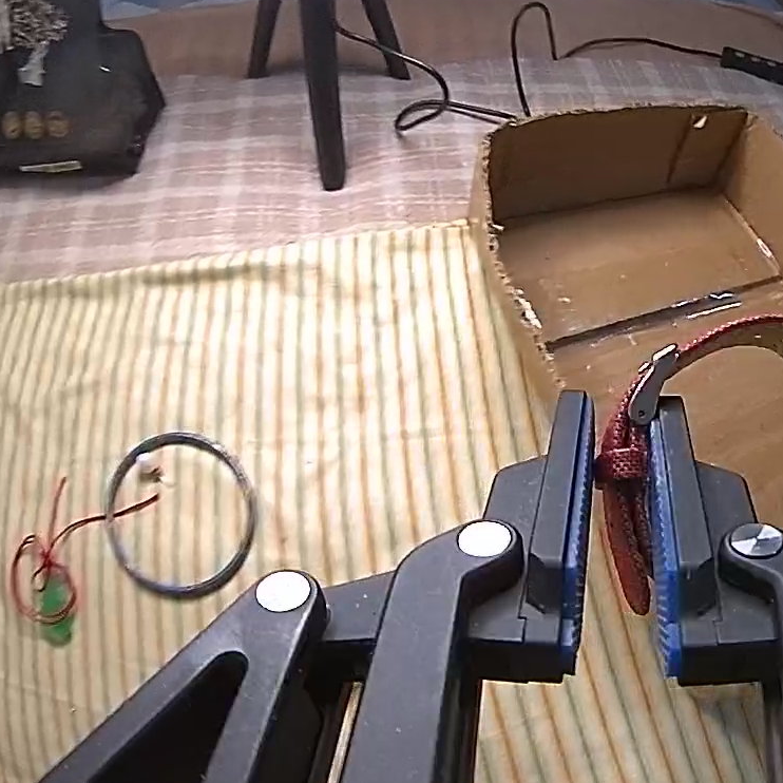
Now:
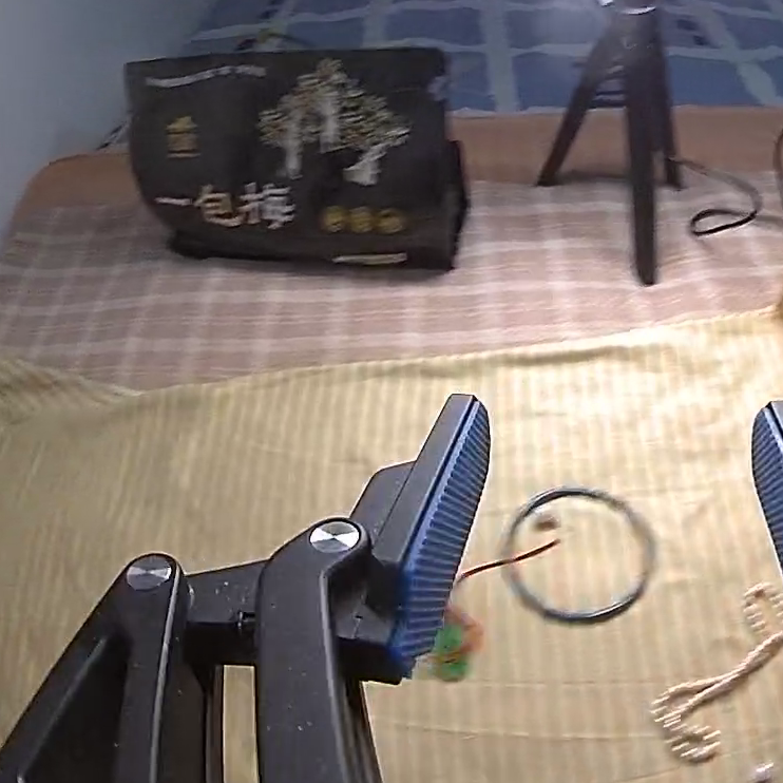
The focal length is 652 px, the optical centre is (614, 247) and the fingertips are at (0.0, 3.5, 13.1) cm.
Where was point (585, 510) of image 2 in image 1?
[192, 460]
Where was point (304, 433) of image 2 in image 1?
out of view
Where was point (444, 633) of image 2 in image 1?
[49, 591]
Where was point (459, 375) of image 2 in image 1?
[101, 295]
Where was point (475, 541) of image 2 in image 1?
[83, 488]
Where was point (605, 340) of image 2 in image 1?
[252, 255]
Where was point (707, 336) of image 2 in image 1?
[371, 252]
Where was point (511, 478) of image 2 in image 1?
[126, 416]
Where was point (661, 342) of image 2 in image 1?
[311, 259]
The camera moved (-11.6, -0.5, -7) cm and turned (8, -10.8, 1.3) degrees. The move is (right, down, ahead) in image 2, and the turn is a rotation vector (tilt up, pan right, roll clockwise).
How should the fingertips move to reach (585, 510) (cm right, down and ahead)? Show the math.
In image 1: (192, 460)
Lens distortion: too large to triangulate
Depth by eye ≈ 30.3 cm
Right of the camera ≈ -1.5 cm
Down from the camera ≈ 13.0 cm
From the fingertips = (right, down, depth) − fingertips = (-1.5, 13.0, 30.3) − (0.0, 3.5, 13.1) = (-1.5, 9.5, 17.2) cm
Between the fingers? no
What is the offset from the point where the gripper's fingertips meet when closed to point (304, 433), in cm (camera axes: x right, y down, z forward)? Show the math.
In image 1: out of view, so can't triangulate
Depth by eye ≈ 31.4 cm
Right of the camera ≈ -16.8 cm
Down from the camera ≈ 10.0 cm
From the fingertips = (right, down, depth) − fingertips = (-16.8, 10.0, 31.4) − (0.0, 3.5, 13.1) = (-16.8, 6.5, 18.3) cm
Between the fingers? no
